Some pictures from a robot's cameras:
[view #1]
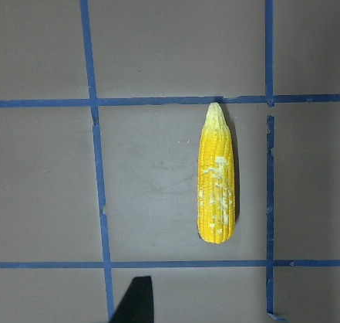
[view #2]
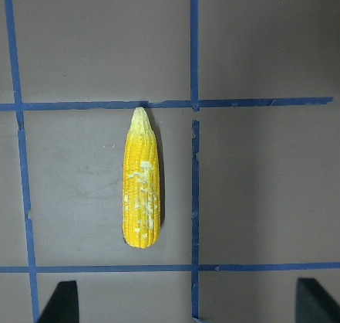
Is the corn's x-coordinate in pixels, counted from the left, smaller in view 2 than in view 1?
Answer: yes
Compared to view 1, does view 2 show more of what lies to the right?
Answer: yes
